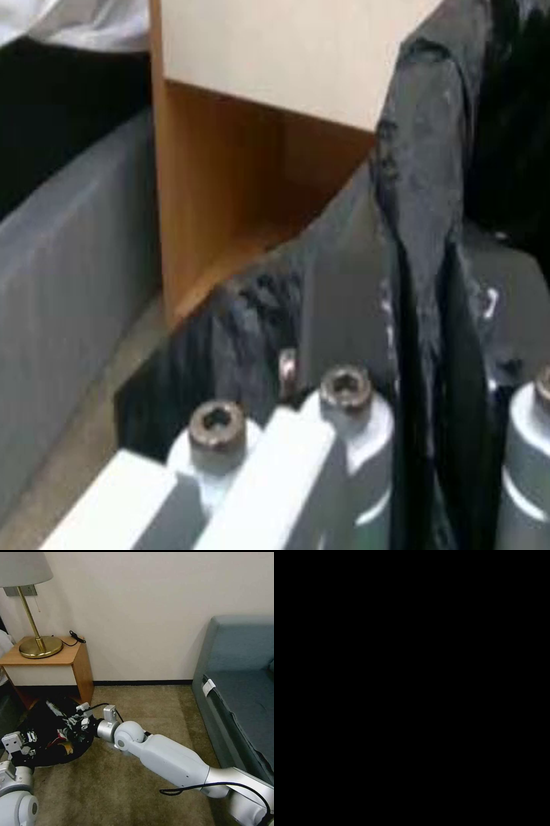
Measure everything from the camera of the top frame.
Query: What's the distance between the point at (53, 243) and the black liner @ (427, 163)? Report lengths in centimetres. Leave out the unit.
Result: 56.7
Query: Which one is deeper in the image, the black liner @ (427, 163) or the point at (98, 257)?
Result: point at (98, 257)
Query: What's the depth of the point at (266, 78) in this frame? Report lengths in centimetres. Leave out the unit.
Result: 56.1
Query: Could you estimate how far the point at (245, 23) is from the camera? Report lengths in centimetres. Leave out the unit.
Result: 54.7
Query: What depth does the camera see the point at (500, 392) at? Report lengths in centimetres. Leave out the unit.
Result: 9.0
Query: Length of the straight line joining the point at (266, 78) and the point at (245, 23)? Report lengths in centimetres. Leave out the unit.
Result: 3.9
